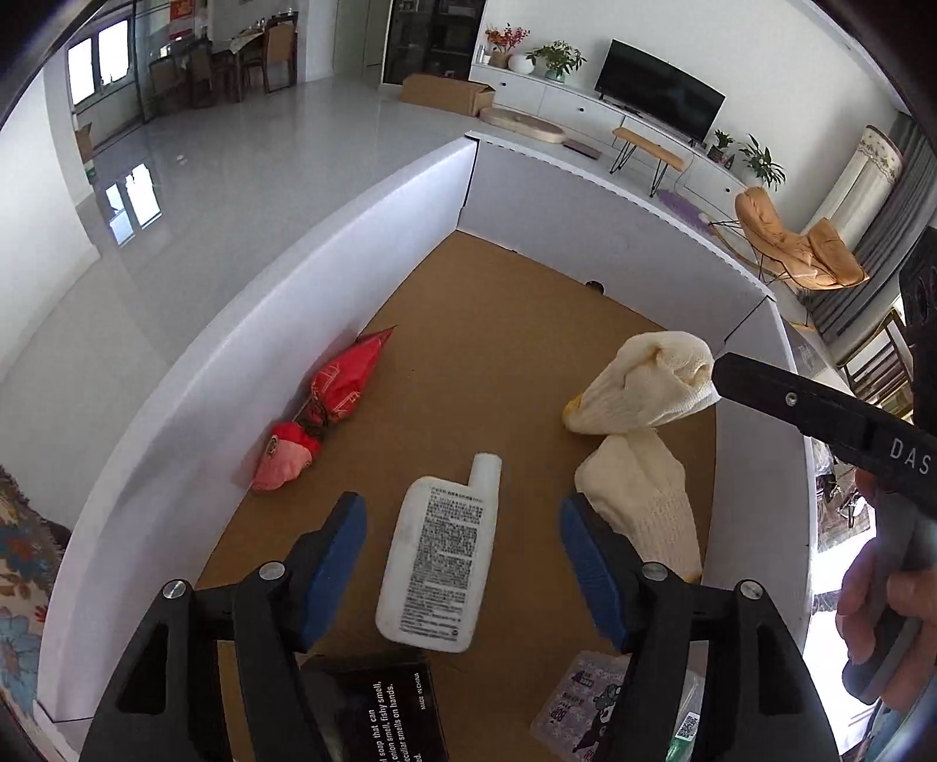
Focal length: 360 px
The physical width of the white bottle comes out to 4.6 centimetres.
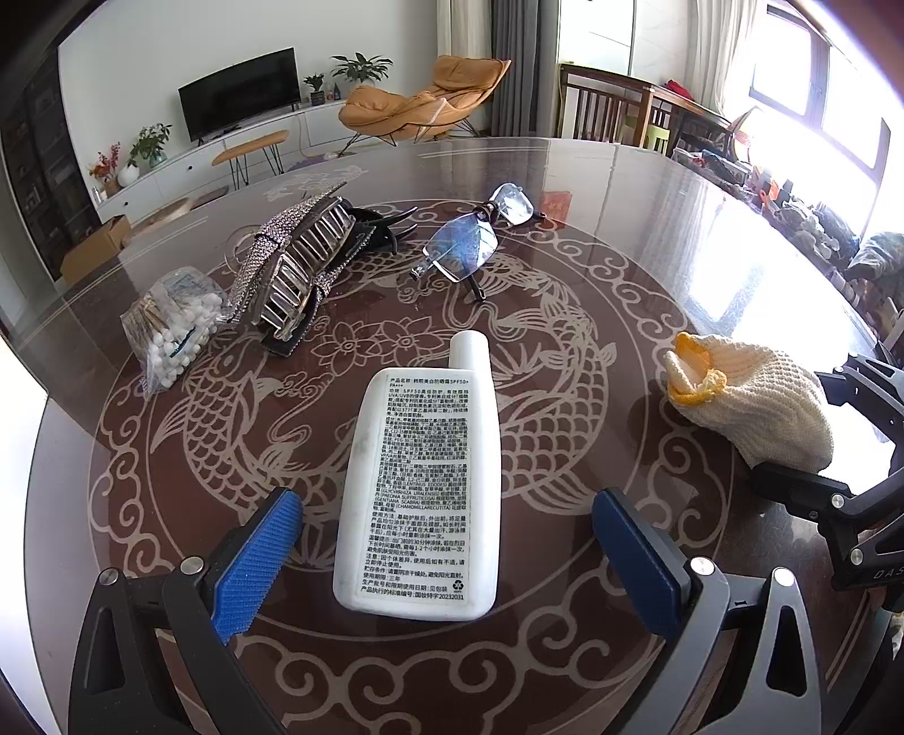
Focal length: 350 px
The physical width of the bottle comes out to 4.5 centimetres.
